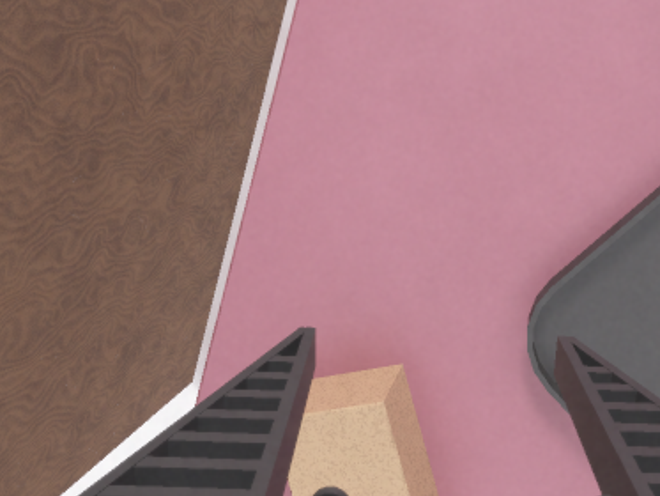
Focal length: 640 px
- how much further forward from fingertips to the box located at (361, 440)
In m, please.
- The forward distance from the fingertips along the gripper's pointing direction to the box located at (361, 440) is 0.080 m.
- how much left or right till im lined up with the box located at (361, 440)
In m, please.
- The left-right offset of the box located at (361, 440) with respect to the end effector is 0.024 m to the left.
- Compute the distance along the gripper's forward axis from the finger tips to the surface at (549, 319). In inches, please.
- The forward distance from the fingertips along the gripper's pointing direction to the surface at (549, 319) is 3.9 in.
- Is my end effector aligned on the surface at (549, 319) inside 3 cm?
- Nope
